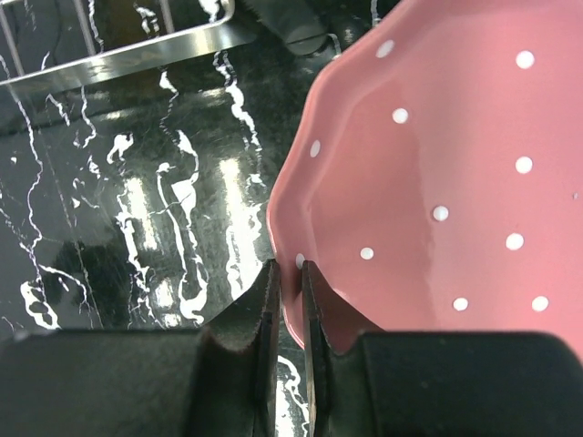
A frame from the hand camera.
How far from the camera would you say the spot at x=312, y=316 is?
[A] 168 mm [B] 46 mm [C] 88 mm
[C]
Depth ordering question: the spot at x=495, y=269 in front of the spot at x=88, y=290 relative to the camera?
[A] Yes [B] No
[A]
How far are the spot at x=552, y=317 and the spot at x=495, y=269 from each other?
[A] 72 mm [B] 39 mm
[B]
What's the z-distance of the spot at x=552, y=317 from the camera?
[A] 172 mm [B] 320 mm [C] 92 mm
[A]
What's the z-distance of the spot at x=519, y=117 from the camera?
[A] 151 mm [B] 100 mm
[A]
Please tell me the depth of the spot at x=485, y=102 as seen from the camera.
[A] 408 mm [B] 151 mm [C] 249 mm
[B]
